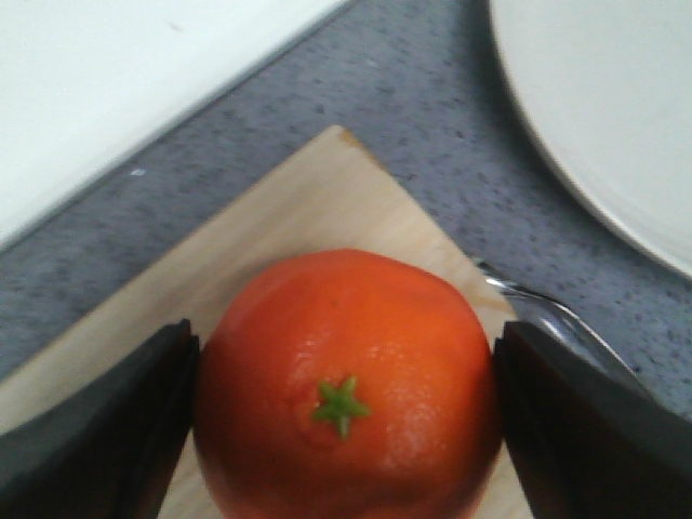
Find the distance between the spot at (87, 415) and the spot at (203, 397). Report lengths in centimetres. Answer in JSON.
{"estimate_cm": 3.1}

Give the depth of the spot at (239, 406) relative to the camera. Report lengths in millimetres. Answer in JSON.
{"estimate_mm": 99}

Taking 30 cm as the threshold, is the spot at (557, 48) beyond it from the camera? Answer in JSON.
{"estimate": false}

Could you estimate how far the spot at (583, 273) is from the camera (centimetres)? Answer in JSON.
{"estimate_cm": 18.8}

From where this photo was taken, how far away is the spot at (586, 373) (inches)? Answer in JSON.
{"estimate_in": 3.5}

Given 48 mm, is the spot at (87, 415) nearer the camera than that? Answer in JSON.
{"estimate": false}

